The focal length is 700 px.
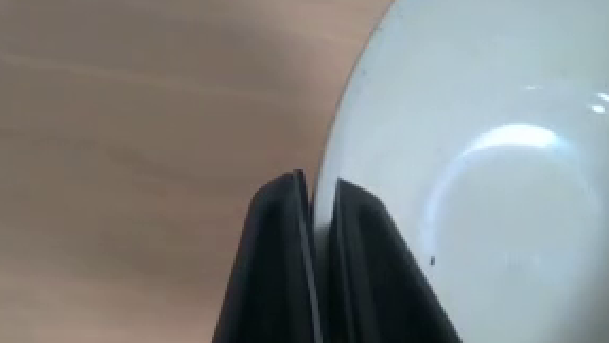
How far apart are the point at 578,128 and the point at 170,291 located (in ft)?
0.434

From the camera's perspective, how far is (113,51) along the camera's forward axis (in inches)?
10.37

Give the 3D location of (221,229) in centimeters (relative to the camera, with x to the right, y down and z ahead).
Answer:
(-3.0, 2.1, 24.3)

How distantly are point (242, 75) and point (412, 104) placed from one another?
0.131 m

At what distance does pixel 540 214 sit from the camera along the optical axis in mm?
186

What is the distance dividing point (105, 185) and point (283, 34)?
10.7cm

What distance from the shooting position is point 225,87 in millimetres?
275

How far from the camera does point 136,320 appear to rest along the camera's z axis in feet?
0.710

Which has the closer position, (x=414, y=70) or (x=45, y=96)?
(x=414, y=70)

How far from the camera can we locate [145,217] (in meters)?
0.235

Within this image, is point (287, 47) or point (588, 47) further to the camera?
point (287, 47)

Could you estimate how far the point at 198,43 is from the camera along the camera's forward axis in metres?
0.281

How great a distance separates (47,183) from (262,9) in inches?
4.89

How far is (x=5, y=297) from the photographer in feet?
0.673

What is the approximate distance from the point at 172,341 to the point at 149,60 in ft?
0.365

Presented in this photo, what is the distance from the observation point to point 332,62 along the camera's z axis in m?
0.302

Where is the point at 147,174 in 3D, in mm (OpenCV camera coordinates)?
(-56, 1, 243)

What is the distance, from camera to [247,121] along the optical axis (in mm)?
271

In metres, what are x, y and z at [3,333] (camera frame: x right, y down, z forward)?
(-0.091, 0.049, 0.200)

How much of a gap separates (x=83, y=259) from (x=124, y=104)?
0.206 feet
